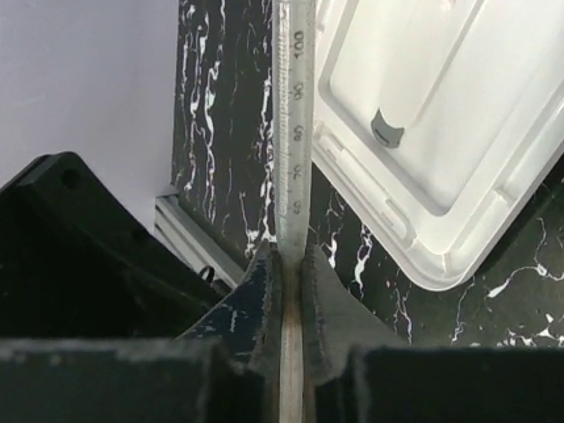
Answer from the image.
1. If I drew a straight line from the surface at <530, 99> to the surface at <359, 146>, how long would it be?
about 13.1 cm
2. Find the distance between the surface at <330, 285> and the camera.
about 11.0 cm
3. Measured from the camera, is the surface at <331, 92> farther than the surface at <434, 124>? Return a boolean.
true
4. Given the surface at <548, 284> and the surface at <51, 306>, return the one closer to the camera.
the surface at <51, 306>
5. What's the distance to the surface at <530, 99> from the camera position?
about 25.3 cm
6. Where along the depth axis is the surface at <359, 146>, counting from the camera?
about 36.3 cm
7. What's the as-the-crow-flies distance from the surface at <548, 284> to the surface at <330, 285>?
about 20.3 cm
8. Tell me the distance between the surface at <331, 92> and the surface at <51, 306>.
about 26.9 cm
